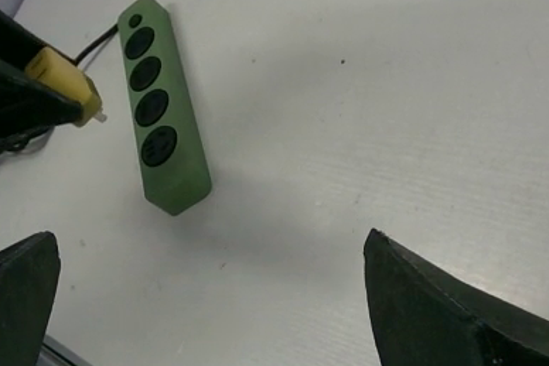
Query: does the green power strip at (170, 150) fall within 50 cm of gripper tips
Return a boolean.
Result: true
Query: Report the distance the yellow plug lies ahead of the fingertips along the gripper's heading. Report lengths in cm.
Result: 21.4 cm
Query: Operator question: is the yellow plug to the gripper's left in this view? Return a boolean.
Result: true
